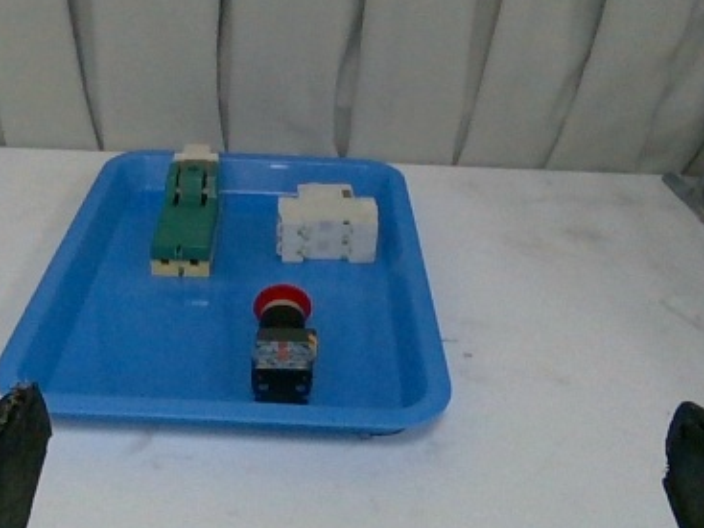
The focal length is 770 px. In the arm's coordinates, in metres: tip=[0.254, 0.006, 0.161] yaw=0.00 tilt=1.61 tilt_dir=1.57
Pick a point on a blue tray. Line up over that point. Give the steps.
Blue tray: pixel (123, 329)
Where the gripper would land: below the image
Error right in the image ~ -0.105 m
Error up in the image ~ 0.360 m
Image right, in the arm's axes = (cos(yaw), sin(yaw)) = (cos(0.00), sin(0.00)) = (1.000, 0.000)
Image up, in the arm's axes = (-sin(yaw), cos(yaw)) = (0.000, 1.000)
Move = error right * image right + error up * image up = -0.105 * (1.000, 0.000) + 0.360 * (0.000, 1.000) = (-0.105, 0.360) m
Target = tip + move = (0.254, 0.006) + (-0.105, 0.360) = (0.149, 0.366) m
Distance to move = sqrt((-0.105)**2 + 0.360**2) = 0.375 m
Lined up already (within 0.02 m)? 0.375 >= 0.02, so no
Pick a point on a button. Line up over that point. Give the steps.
Button: pixel (286, 336)
Where the gripper would land: below the image
Error right in the image ~ 0.006 m
Error up in the image ~ 0.303 m
Image right, in the arm's axes = (cos(yaw), sin(yaw)) = (cos(0.00), sin(0.00)) = (1.000, 0.000)
Image up, in the arm's axes = (-sin(yaw), cos(yaw)) = (0.000, 1.000)
Move = error right * image right + error up * image up = 0.006 * (1.000, 0.000) + 0.303 * (0.000, 1.000) = (0.006, 0.303) m
Target = tip + move = (0.254, 0.006) + (0.006, 0.303) = (0.260, 0.309) m
Distance to move = sqrt(0.006**2 + 0.303**2) = 0.303 m
Lined up already (within 0.02 m)? 0.303 >= 0.02, so no
